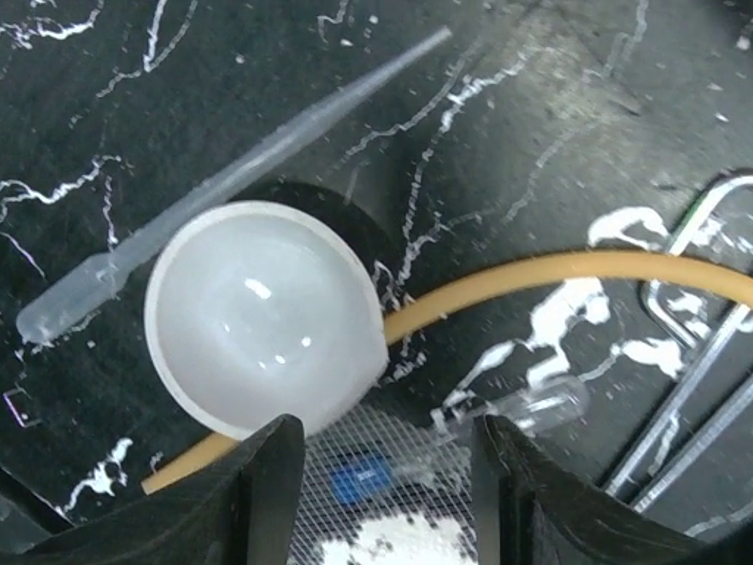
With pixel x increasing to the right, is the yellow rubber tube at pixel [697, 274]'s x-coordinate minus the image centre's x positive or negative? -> positive
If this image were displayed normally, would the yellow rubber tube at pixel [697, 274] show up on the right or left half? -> right
